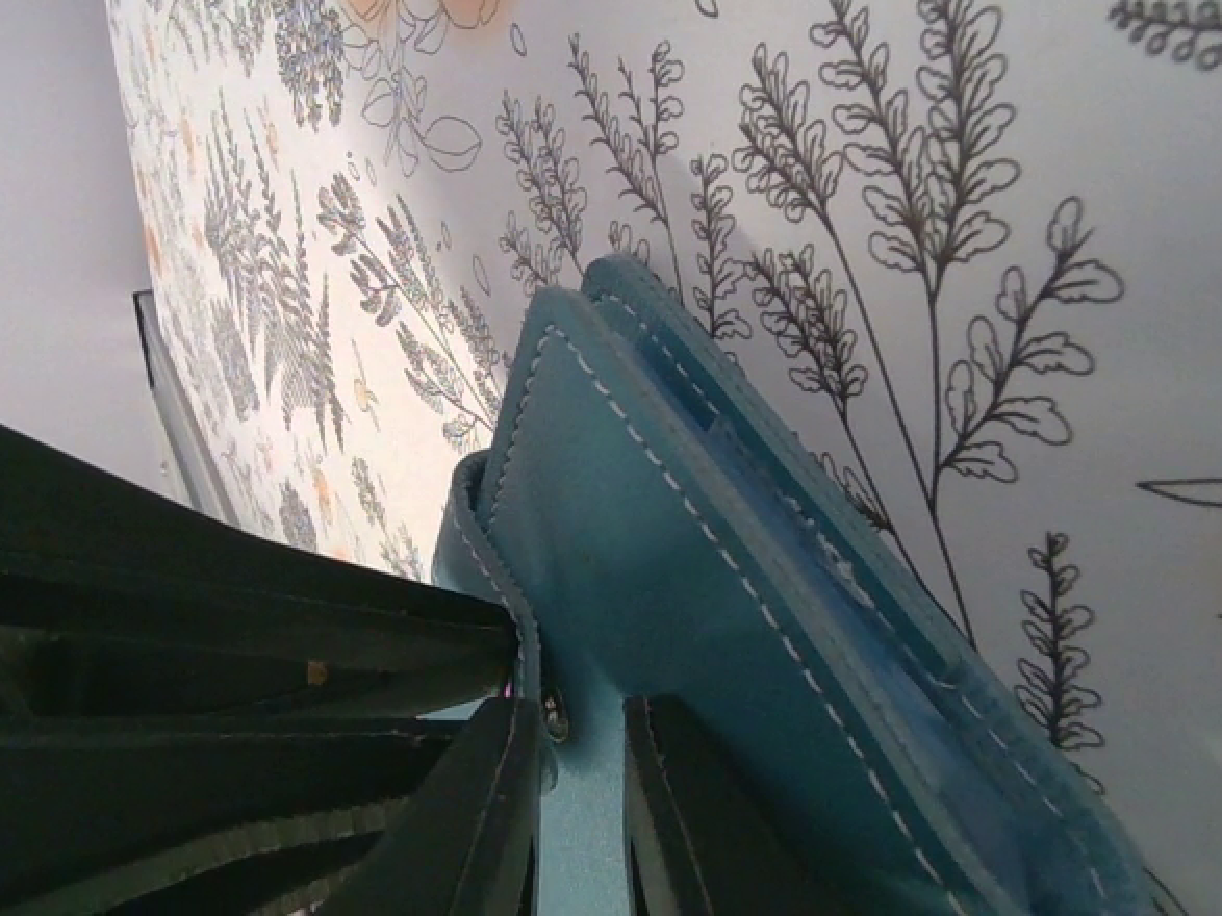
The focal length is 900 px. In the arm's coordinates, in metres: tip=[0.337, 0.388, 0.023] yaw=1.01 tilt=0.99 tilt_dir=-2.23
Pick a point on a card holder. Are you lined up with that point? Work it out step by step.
Card holder: pixel (700, 583)
Where the gripper would land, going straight down: (596, 742)
Error right in the image ≈ 0.011 m
Error up in the image ≈ 0.024 m
Image right, in the arm's axes = (cos(yaw), sin(yaw)) = (cos(1.01), sin(1.01)) = (0.532, 0.847)
Image up, in the arm's axes = (-sin(yaw), cos(yaw)) = (-0.847, 0.532)
Move = error right · image right + error up · image up = 0.011 · (0.532, 0.847) + 0.024 · (-0.847, 0.532) = (-0.014, 0.022) m
New position = tip + move = (0.337, 0.388) + (-0.014, 0.022) = (0.323, 0.410) m
Length of the move = √((-0.014)² + 0.022²) = 0.026 m
Lined up (within 0.02 m)? 0.026 ≥ 0.02, so no
